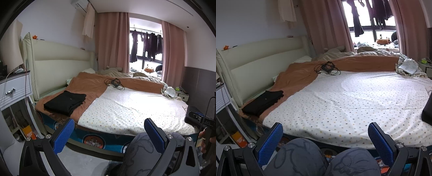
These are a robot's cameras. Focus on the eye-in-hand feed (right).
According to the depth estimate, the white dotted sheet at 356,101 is 21.5 in from the camera.
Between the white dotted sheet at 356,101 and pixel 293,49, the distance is 63.4 in.
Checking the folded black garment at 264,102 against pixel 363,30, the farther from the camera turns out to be pixel 363,30.
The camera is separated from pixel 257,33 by 43.9 in.
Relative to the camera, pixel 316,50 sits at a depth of 80.9 in.
